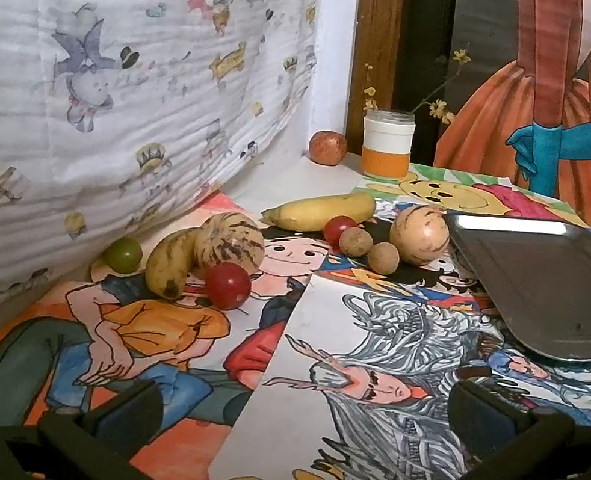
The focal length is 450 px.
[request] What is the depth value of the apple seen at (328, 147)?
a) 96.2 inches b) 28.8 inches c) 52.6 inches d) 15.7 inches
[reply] b
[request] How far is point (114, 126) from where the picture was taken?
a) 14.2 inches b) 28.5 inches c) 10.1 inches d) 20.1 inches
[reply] c
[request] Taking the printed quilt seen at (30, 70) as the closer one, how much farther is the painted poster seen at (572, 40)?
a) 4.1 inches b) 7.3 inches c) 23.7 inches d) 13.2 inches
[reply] c
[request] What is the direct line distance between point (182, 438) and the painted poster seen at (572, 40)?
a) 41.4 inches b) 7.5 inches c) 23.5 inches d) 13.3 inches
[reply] a
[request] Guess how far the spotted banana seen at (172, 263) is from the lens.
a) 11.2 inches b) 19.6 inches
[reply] a
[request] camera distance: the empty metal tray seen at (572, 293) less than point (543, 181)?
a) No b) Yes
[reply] b
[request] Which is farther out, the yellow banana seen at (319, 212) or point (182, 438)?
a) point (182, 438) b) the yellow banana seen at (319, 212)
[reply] b
